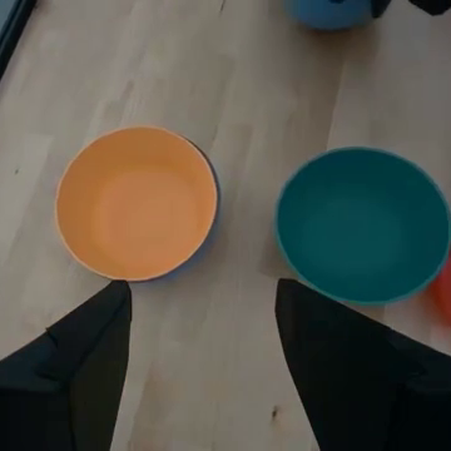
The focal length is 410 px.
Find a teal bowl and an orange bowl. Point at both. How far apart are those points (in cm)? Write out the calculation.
Teal bowl: pixel (363, 218), depth ≈ 41.3 cm
Orange bowl: pixel (138, 189), depth ≈ 44.7 cm
Difference across the image ≈ 23.5 cm
Depth difference = 44.7 - 41.3 = 3.4 cm
Total distance = √(difference across the image² + depth difference²) = √(23.5² + 3.4²) = 23.7 cm
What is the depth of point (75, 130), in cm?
54.8
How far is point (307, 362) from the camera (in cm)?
8.8
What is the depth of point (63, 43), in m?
0.60
